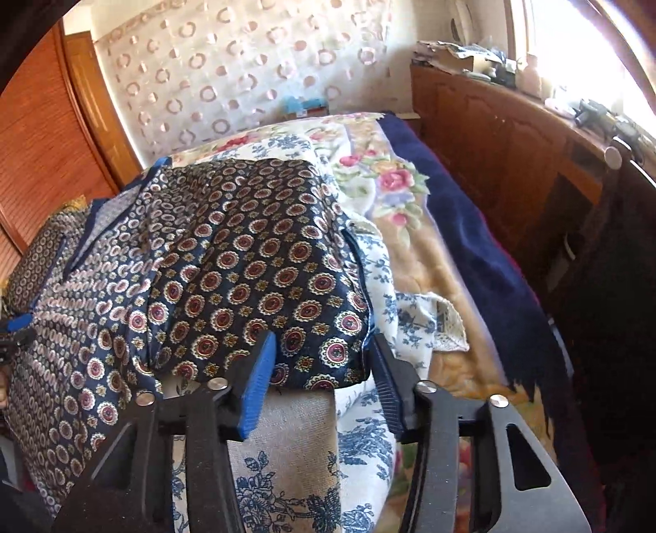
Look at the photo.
**From the camera, how far is the blue floral sheet at (368, 442) in cm? Tell me briefly.**
I'd estimate 18 cm.

**Of the bed at (414, 229) and the wooden cabinet at (512, 135), which sits deeper in the scene? Tell me briefly.**
The wooden cabinet is farther.

**what depth is the surface at (221, 321) at
Answer in cm. Tell me briefly.**
Looks like 14 cm.

**What's nearer the camera in this picture, the surface at (357, 92) or the surface at (219, 372)? Tell me briefly.**
The surface at (219, 372) is in front.

**camera to the surface at (181, 162) distance pls
Answer in cm. Tell me briefly.**
Somewhere near 110 cm.

**Identify whichever of the surface at (408, 376) and the surface at (341, 61) lies farther from the camera. Tell me briefly.**
It's the surface at (341, 61).

**I want to know how far the surface at (280, 231) is from the camera. Answer in cm. Tell me briefly.**
Close to 18 cm.

**how far between the blue floral sheet at (368, 442) and the surface at (408, 376)
Answer in cm. Tell me briefly.**
It comes to 15 cm.

